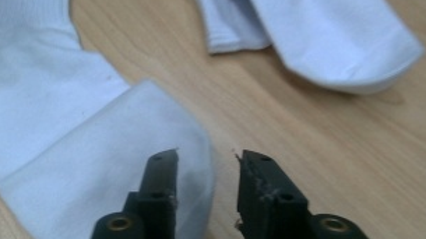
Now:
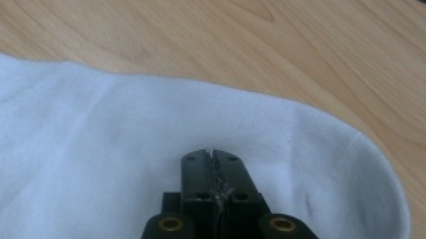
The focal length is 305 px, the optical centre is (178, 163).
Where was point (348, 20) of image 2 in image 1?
out of view
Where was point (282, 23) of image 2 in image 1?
out of view
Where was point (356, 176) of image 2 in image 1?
out of view
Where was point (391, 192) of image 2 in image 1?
out of view
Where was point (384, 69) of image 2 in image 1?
out of view
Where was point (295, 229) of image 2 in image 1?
on the gripper
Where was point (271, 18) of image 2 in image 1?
out of view
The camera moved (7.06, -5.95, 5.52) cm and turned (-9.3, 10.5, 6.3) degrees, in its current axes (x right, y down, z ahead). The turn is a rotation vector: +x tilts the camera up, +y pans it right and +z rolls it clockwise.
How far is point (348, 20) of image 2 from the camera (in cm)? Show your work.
In image 1: out of view, so can't triangulate
Depth ≈ 15.5 cm
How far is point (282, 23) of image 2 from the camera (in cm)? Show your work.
In image 1: out of view, so can't triangulate
Depth ≈ 14.7 cm
